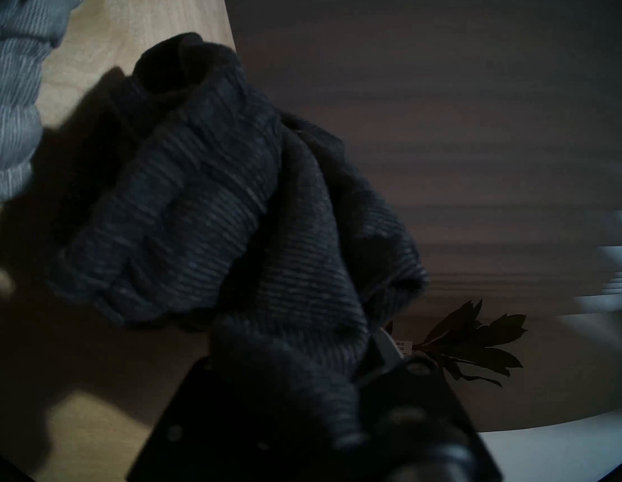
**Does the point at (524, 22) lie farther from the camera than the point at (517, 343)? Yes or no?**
No.

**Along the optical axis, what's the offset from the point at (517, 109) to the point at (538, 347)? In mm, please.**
Roughly 597 millimeters.

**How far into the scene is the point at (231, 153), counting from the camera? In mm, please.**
About 74 millimeters from the camera.

